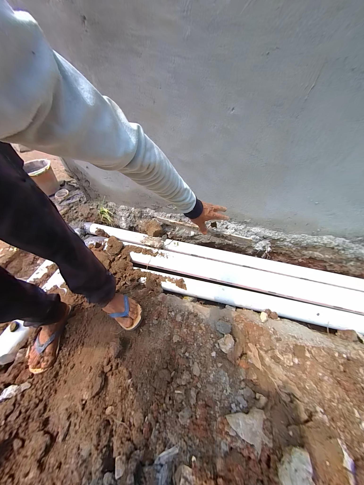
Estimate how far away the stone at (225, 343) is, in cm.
56.9
